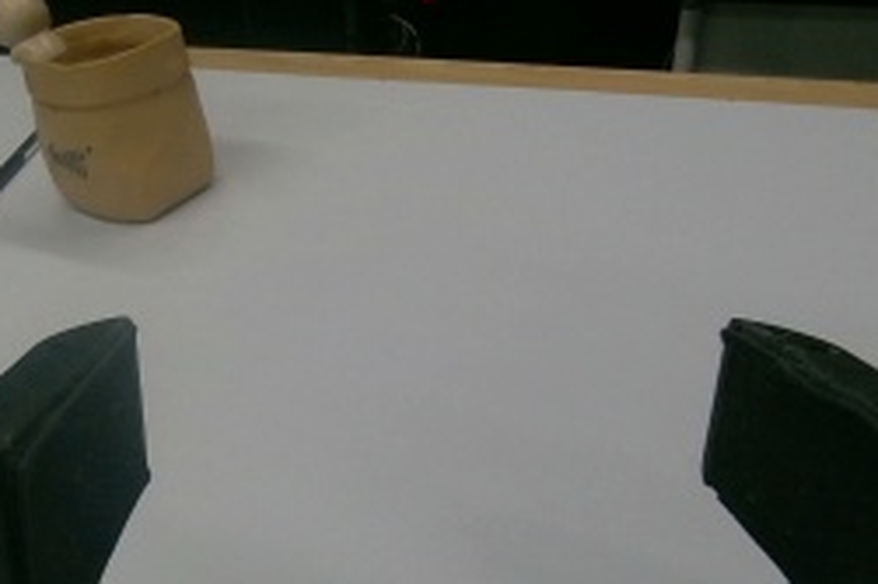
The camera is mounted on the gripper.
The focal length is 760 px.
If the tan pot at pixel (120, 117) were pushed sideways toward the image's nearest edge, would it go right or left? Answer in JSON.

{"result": "left"}

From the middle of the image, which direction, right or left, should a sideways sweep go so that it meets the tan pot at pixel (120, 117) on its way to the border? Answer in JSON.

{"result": "left"}

